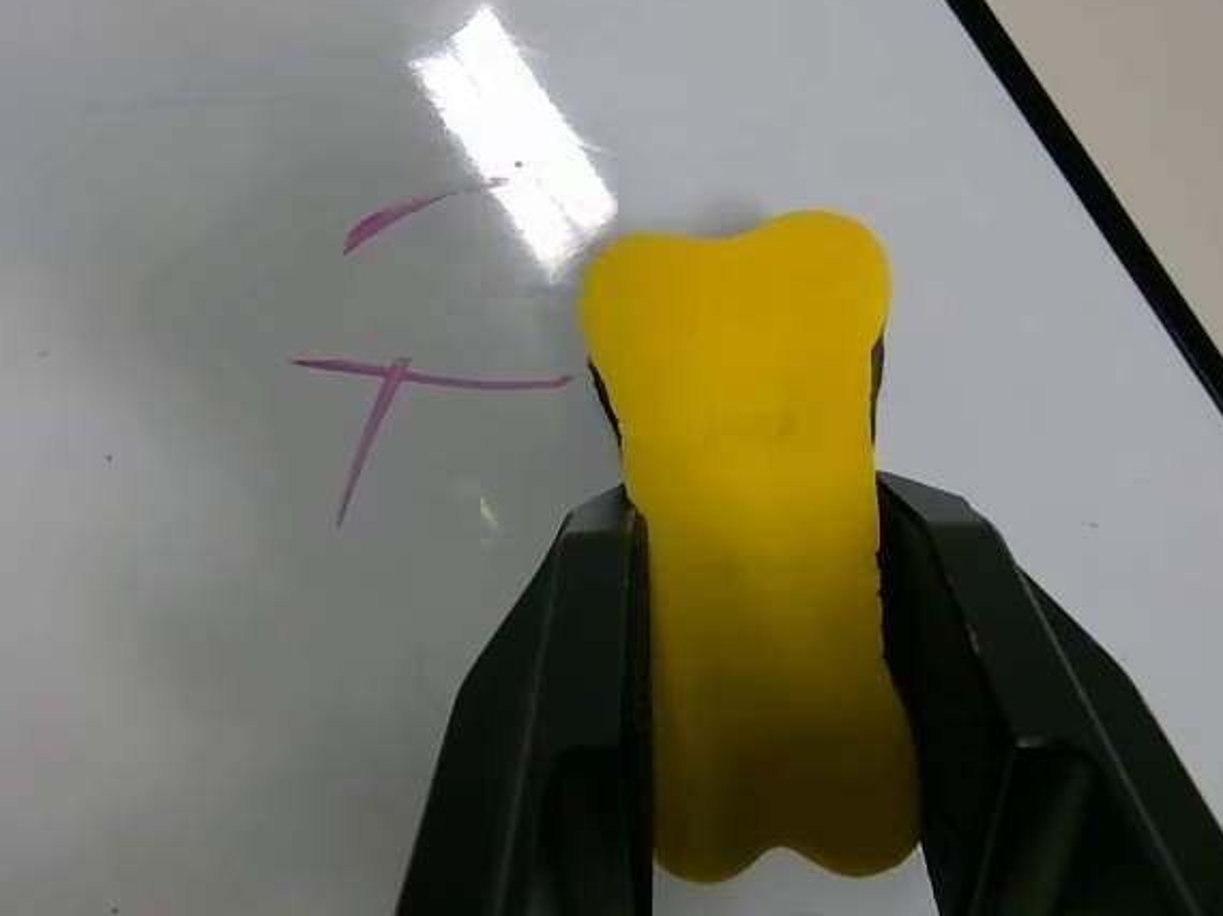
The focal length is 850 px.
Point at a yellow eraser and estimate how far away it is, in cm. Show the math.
Pixel: (749, 543)
Opposite edges: (731, 236), (765, 853)
Size in pixels = √((765 - 731)² + (853 - 236)²) = 618 px
Actual size ≈ 6.3 cm
Distance from the camera = focal length × actual size / size in pixels = 850 × 6.3 / 618 = 8.7 cm
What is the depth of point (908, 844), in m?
0.076
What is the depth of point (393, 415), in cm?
12.1
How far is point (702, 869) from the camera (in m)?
0.078
